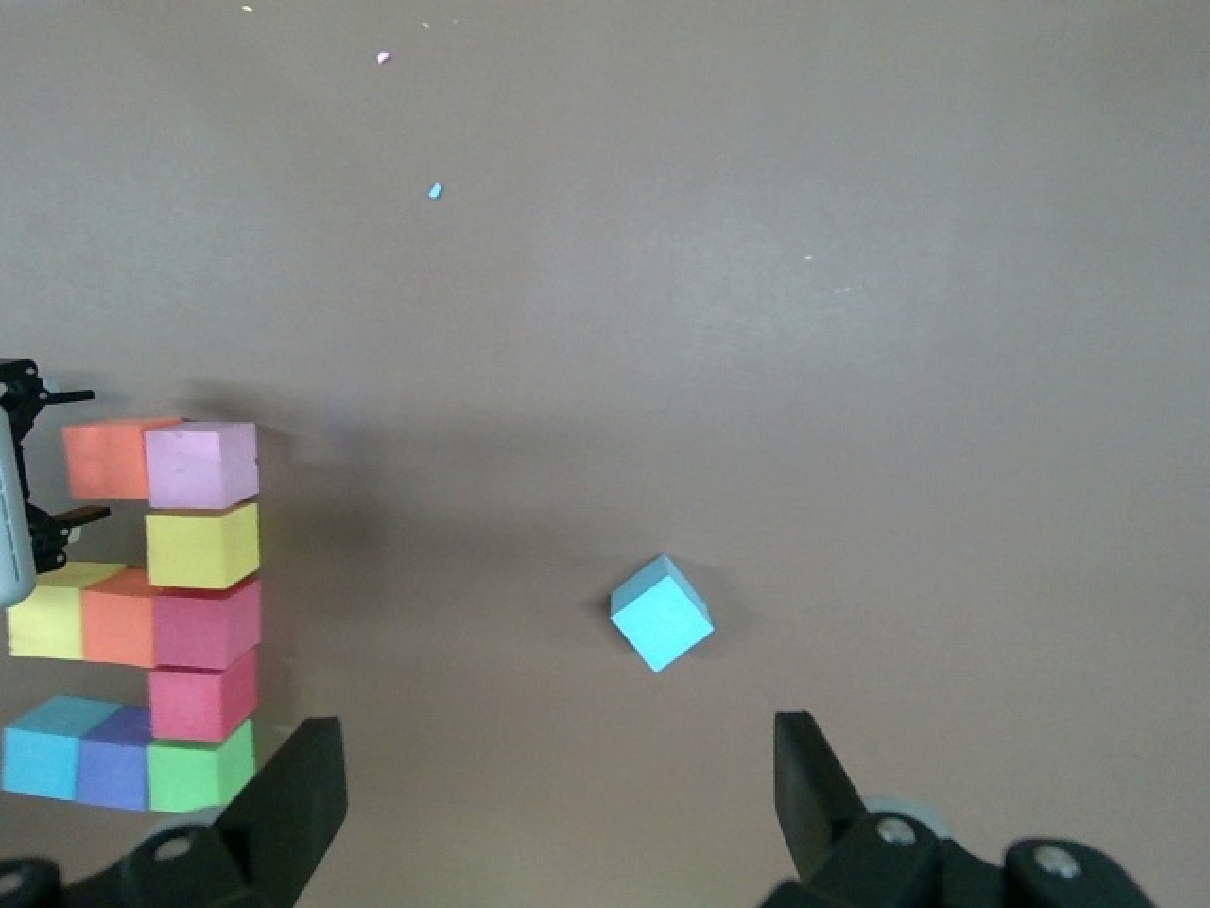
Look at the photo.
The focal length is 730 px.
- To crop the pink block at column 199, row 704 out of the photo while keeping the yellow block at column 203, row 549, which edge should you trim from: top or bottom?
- bottom
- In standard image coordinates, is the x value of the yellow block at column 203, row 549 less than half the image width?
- yes
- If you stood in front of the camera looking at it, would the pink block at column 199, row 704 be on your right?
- yes
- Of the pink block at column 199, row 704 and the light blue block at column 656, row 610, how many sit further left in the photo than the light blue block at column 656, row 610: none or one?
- one
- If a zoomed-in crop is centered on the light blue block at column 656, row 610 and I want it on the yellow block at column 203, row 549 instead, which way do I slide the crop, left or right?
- left
